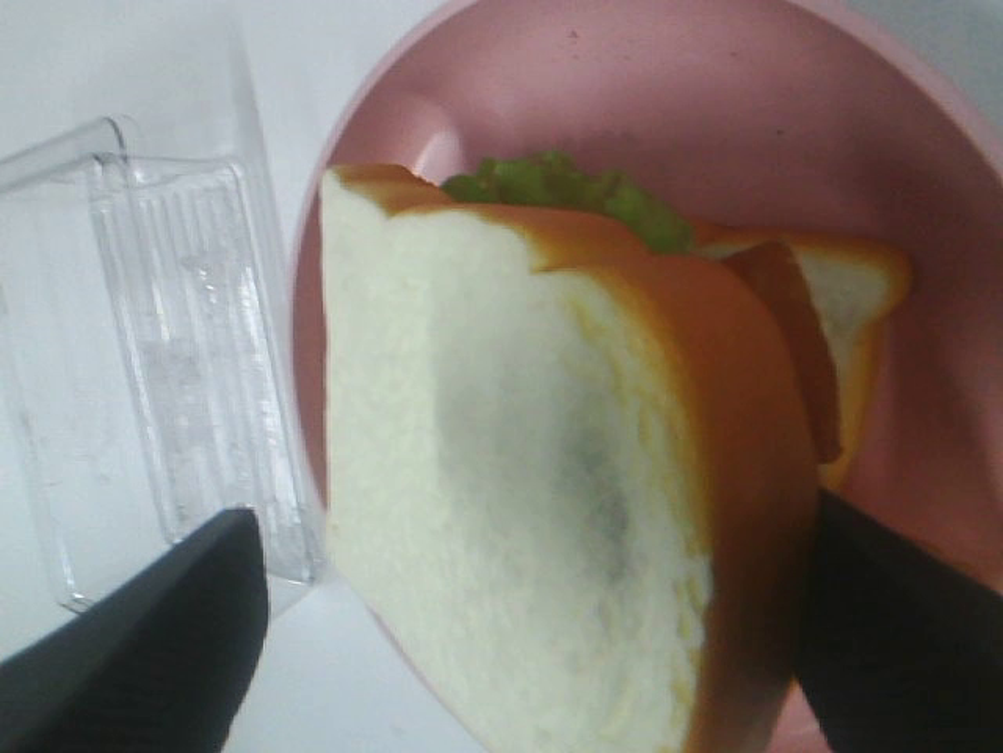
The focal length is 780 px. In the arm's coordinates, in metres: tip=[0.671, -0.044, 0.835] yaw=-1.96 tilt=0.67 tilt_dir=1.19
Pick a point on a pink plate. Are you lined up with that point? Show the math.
Pink plate: pixel (754, 110)
Spot straight below the gripper: (502, 551)
Error right in the picture ~ -0.001 m
Error up in the picture ~ 0.059 m
Picture right, in the arm's axes = (cos(yaw), sin(yaw)) = (cos(-1.96), sin(-1.96)) = (-0.379, -0.925)
Picture up, in the arm's axes = (-sin(yaw), cos(yaw)) = (0.925, -0.379)
Move = error right * picture right + error up * picture up = -0.001 * (-0.379, -0.925) + 0.059 * (0.925, -0.379) = (0.055, -0.021) m
New position = tip + move = (0.671, -0.044) + (0.055, -0.021) = (0.726, -0.065) m
Distance to move = sqrt(0.055**2 + (-0.021)**2) = 0.059 m
Lined up (within 0.02 m)? 0.059 >= 0.02, so no
